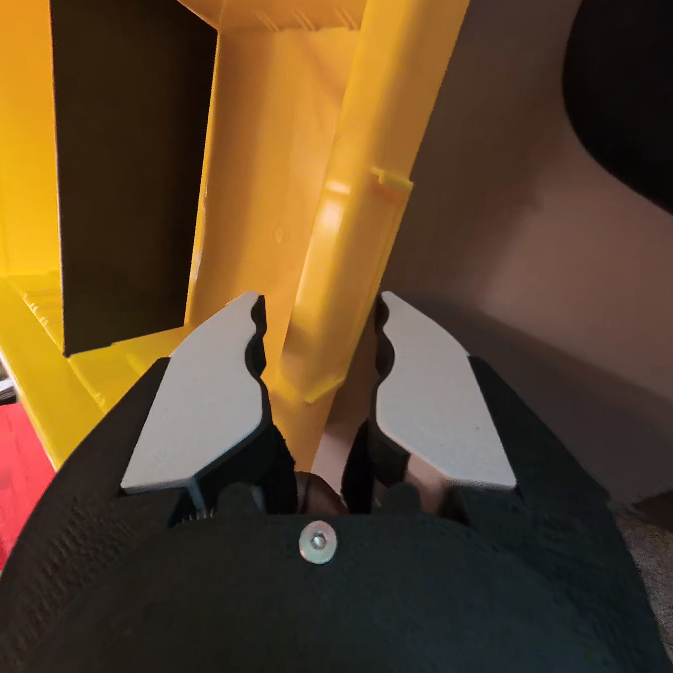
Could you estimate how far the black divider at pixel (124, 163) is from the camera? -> About 6.1 in.
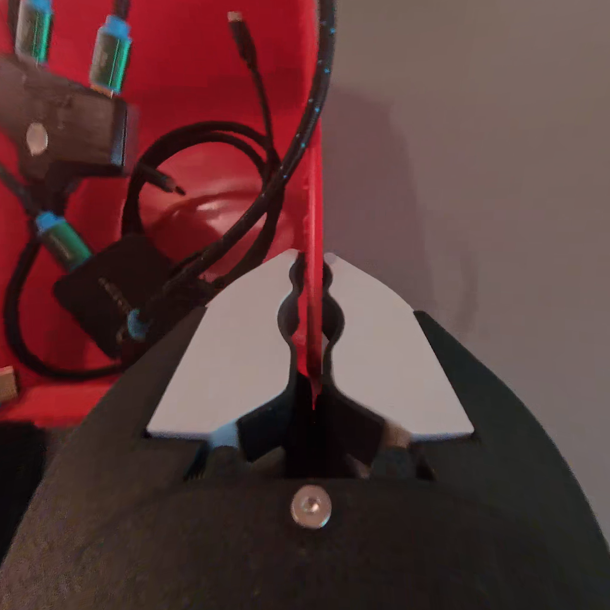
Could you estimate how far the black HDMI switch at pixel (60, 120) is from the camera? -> About 6.6 in.
